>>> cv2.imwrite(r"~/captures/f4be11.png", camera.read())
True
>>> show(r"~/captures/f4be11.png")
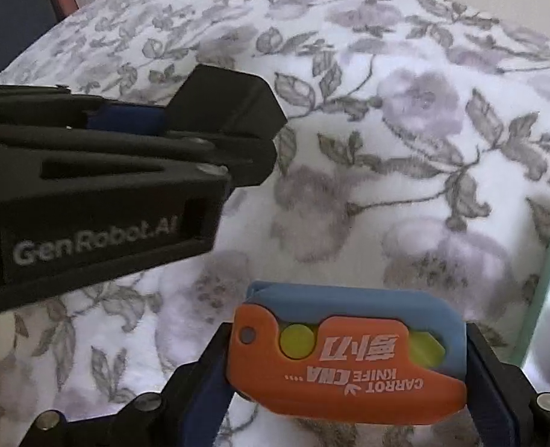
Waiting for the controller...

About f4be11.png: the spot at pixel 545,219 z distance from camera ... 17.3 cm
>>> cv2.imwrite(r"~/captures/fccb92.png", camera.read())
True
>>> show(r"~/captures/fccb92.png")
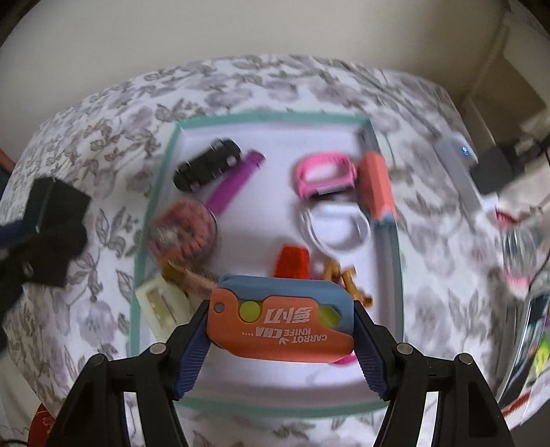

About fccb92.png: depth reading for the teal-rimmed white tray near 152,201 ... 20.9 cm
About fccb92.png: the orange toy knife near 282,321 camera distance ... 9.5 cm
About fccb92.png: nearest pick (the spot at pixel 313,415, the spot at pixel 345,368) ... the spot at pixel 313,415
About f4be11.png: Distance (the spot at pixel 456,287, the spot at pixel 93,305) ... 21.3 cm
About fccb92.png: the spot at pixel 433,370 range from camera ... 5.6 cm
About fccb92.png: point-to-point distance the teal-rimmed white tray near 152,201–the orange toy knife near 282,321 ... 18.4 cm
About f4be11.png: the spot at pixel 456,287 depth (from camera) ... 16.9 cm
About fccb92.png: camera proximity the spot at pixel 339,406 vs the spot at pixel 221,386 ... the spot at pixel 339,406
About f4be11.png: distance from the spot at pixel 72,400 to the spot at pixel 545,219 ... 30.2 cm
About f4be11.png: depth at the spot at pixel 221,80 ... 13.8 cm
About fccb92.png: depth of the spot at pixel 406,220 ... 21.4 cm
